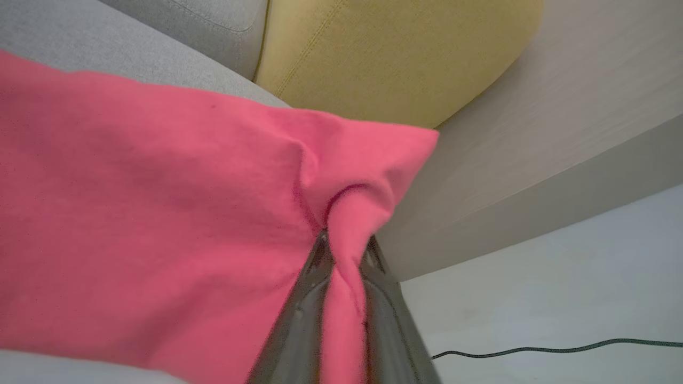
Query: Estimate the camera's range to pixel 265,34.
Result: 0.434 m
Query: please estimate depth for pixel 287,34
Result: 0.381 m
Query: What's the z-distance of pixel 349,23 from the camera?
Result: 0.334 m
